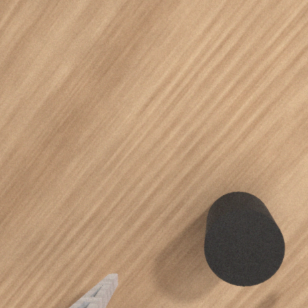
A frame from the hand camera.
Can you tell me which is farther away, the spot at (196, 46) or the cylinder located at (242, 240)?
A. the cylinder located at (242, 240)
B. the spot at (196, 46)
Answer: B
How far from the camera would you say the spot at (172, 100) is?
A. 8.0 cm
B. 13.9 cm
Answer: B
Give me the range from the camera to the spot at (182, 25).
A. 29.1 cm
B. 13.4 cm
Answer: B
